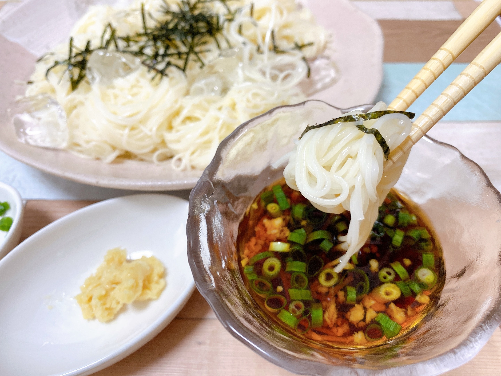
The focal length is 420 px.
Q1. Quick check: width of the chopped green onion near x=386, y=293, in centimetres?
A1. About 0.7 cm across.

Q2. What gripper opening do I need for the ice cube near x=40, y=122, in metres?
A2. 0.029 m, roughly.

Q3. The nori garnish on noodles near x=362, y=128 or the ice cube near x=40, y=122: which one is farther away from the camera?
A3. The ice cube lies farther out.

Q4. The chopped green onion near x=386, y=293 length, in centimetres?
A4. About 1.1 cm, I think.

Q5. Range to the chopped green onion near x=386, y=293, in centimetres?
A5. I'd say 15.9 cm.

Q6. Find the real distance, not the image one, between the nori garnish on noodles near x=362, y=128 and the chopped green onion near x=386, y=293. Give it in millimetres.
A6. Around 65 mm.

